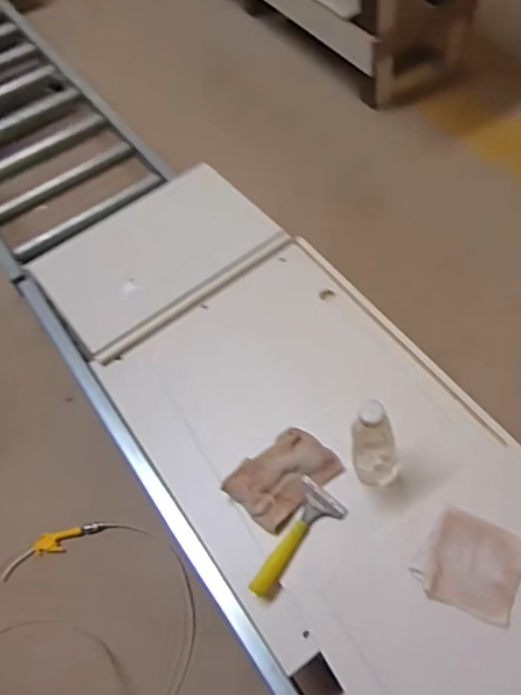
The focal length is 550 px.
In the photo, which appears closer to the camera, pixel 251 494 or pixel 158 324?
pixel 251 494

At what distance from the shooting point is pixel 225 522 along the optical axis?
1161mm

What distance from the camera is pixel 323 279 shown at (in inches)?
50.08

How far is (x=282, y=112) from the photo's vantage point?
2369 mm

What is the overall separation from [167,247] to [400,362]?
633 mm

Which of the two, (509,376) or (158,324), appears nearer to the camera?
(158,324)

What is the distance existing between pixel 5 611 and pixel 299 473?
94.9 centimetres

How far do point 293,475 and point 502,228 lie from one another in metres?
1.604

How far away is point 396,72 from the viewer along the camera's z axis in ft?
7.756

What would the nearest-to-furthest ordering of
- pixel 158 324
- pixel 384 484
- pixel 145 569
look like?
pixel 384 484, pixel 158 324, pixel 145 569

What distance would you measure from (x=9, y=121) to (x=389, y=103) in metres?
1.503

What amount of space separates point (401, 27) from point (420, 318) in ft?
3.961

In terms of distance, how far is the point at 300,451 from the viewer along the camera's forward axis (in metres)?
1.021

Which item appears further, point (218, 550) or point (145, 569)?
point (145, 569)

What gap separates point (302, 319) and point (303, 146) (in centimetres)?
130.3

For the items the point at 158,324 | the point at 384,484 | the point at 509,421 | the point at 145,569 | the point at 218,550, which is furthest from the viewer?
the point at 509,421

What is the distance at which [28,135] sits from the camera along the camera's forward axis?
222.8 centimetres

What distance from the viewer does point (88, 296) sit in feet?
4.464

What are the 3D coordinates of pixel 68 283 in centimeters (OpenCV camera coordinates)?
(-46.1, -15.1, 141.0)

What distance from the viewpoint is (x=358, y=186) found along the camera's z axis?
2227mm

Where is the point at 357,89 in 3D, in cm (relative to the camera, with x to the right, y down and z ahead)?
(43.1, -112.3, 245.2)

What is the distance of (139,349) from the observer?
126.7 cm

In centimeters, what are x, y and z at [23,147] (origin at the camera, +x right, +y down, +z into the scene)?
(-84.5, -71.2, 213.5)
